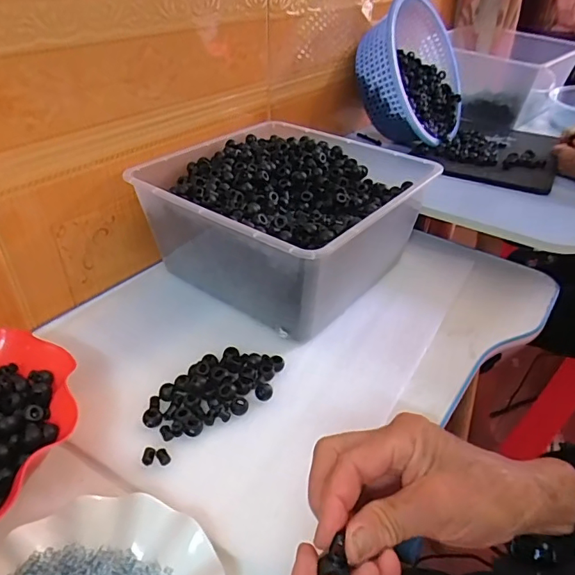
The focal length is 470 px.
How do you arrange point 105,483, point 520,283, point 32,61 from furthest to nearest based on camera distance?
point 520,283
point 32,61
point 105,483

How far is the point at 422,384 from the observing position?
510mm

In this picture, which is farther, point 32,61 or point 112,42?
point 112,42

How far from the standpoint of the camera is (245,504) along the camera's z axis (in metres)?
0.381

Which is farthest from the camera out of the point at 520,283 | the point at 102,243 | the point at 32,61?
the point at 520,283

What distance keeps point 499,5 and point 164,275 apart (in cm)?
118.2

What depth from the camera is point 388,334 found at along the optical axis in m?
0.561

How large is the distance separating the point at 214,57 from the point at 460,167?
0.461 meters

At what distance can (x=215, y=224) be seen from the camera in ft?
1.635

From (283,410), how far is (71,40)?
437 millimetres

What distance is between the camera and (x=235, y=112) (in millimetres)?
733

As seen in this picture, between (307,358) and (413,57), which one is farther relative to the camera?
(413,57)

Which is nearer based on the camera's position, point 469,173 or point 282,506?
point 282,506

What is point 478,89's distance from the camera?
1058 millimetres

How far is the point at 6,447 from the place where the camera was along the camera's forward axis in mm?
371

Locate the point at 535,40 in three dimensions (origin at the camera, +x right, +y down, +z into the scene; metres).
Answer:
(0.586, -0.583, 1.109)

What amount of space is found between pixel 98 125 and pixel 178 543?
44.8 cm

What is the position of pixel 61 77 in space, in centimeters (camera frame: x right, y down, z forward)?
(-23.6, -21.8, 48.8)

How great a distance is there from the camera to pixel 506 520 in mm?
253

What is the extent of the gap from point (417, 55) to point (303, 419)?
0.876m

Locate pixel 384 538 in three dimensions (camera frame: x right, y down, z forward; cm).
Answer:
(5.2, 13.6, 25.4)

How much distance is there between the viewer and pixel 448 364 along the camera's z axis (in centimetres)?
53.3

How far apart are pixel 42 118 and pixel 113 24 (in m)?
0.131
